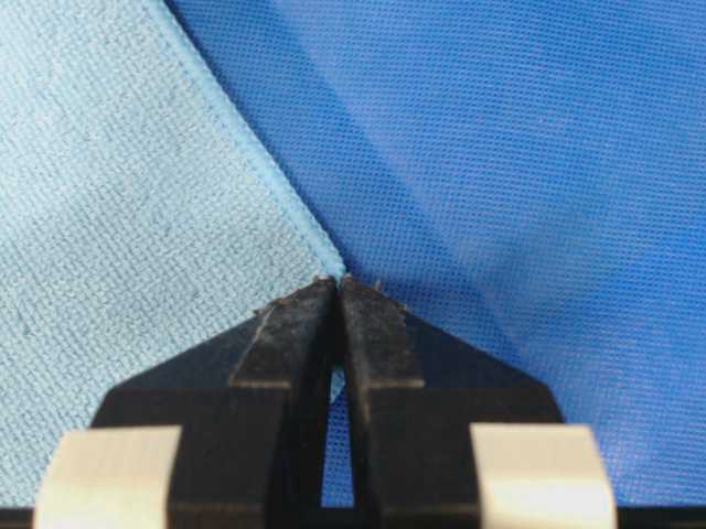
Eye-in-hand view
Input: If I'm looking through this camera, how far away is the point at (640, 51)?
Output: about 16.1 cm
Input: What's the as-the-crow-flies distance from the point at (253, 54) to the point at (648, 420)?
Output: about 11.7 cm
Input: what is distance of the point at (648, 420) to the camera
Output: about 15.3 cm
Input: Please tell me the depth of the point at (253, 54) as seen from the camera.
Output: about 15.9 cm
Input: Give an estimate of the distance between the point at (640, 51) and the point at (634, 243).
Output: about 4.4 cm
